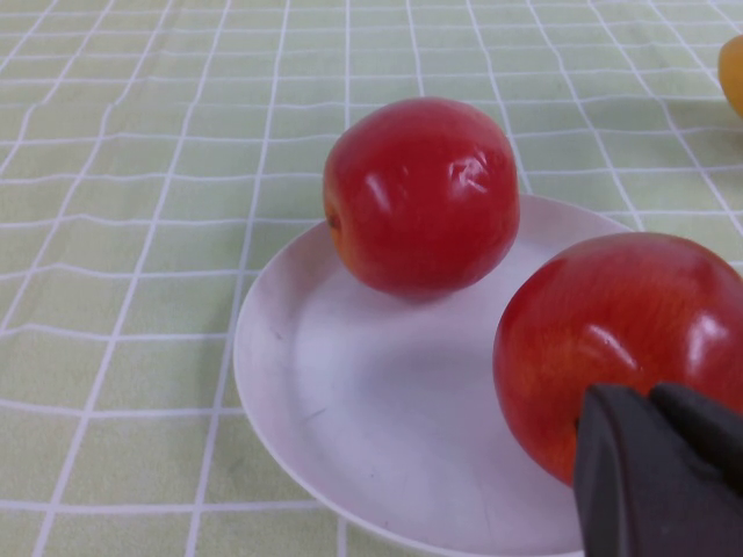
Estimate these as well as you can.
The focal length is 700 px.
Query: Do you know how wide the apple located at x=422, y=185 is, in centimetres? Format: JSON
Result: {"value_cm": 7.3}
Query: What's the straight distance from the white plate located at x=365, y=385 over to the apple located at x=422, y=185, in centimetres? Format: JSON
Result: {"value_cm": 8.1}
